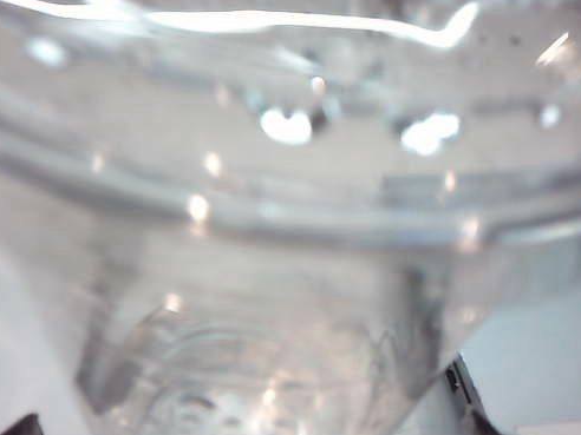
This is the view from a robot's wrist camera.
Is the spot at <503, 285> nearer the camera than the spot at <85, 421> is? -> Nope.
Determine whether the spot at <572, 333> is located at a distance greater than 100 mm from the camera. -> Yep.
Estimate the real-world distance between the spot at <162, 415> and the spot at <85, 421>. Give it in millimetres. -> 23 mm.
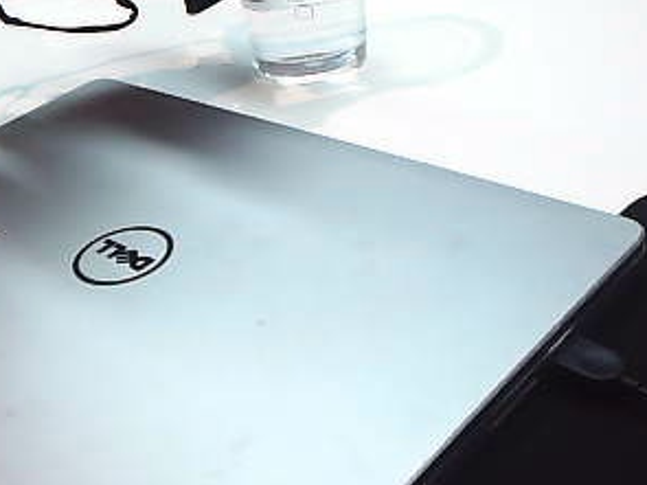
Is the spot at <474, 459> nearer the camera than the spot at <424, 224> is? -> Yep.
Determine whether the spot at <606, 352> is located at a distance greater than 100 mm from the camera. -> Yep.
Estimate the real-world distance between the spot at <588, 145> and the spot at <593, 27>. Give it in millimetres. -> 136 mm.
